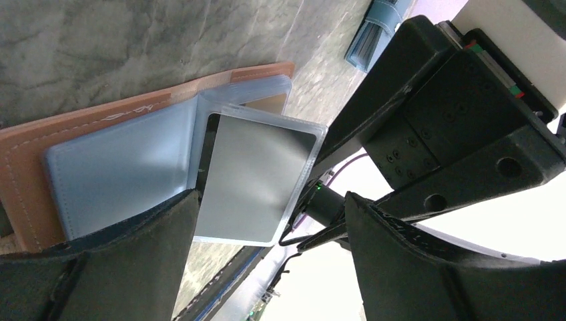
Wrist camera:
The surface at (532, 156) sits 10 centimetres from the camera.
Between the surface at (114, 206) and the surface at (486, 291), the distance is 13 centimetres.
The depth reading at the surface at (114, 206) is 12 centimetres.
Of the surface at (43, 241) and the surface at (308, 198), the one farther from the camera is the surface at (308, 198).
